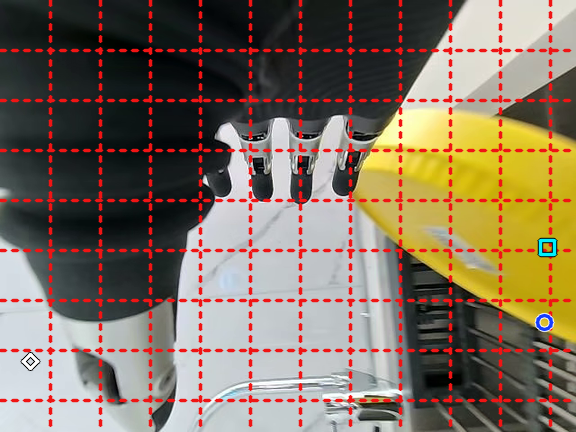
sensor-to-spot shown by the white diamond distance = 20.9 in
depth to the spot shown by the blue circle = 7.8 in
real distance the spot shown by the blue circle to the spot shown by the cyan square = 4.5 in
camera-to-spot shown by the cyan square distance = 5.0 in
